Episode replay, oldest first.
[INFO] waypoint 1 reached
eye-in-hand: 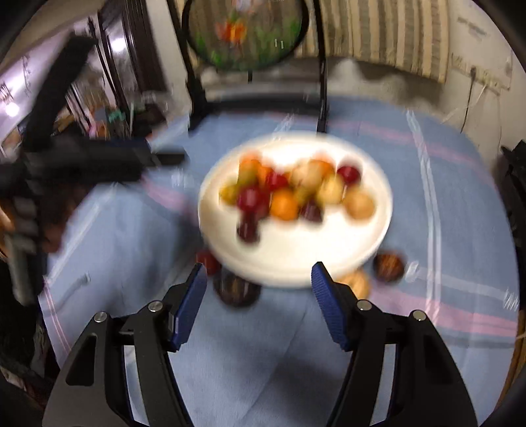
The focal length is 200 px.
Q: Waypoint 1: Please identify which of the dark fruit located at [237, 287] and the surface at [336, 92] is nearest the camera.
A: I'd say the dark fruit located at [237, 287].
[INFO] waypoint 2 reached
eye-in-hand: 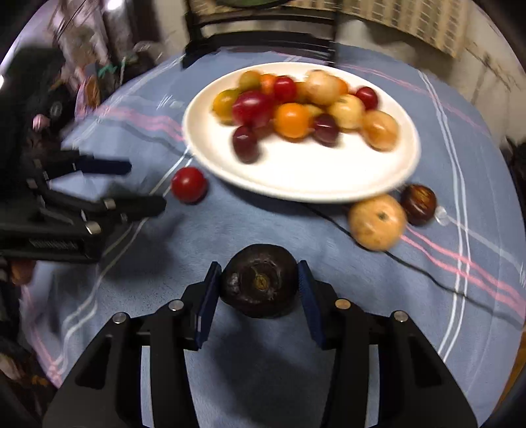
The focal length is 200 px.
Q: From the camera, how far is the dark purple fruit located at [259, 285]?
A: Roughly 4.2 inches from the viewpoint.
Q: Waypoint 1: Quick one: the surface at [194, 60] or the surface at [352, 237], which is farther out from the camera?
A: Looks like the surface at [194, 60].
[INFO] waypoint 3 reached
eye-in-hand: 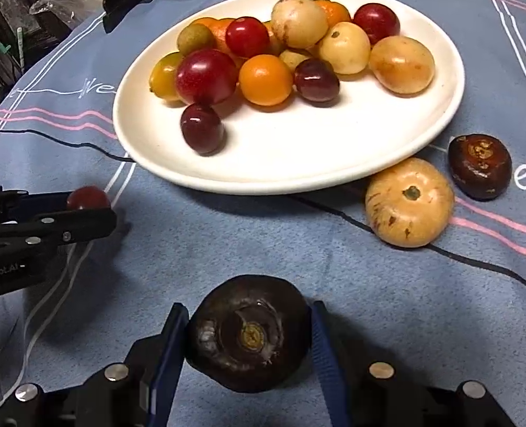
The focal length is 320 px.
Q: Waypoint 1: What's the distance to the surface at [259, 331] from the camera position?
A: About 7.2 inches from the camera.
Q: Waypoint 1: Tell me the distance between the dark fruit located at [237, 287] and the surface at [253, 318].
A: My estimate is 1.6 inches.
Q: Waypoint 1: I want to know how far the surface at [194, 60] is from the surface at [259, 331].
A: Around 56.6 inches.
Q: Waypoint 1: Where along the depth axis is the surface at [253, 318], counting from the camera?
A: It's about 7.6 inches away.
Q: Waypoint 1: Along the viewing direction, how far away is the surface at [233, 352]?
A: Approximately 6.7 inches.
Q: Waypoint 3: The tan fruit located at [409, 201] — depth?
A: 5.4 inches, roughly.
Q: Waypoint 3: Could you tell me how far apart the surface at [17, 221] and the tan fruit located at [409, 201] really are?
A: Looks like 8.6 inches.
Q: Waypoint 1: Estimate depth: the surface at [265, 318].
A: Roughly 7.5 inches from the viewpoint.
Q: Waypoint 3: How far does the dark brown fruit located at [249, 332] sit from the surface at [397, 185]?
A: 3.7 inches
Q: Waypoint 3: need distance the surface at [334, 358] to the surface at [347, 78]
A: About 7.7 inches.
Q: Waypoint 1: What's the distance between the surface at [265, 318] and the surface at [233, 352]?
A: Roughly 2.0 inches.
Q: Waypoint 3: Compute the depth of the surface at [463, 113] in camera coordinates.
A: Maybe 7.2 inches.
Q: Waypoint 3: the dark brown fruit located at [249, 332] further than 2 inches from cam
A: yes
